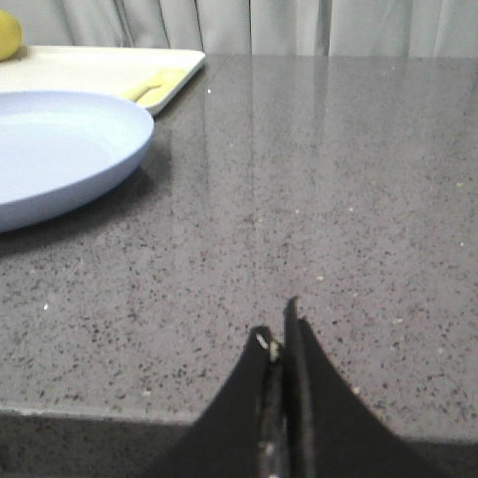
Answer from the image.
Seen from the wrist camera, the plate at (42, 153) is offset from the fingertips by 18.4 centimeters left.
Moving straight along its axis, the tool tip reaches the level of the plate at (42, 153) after 28.0 centimeters.
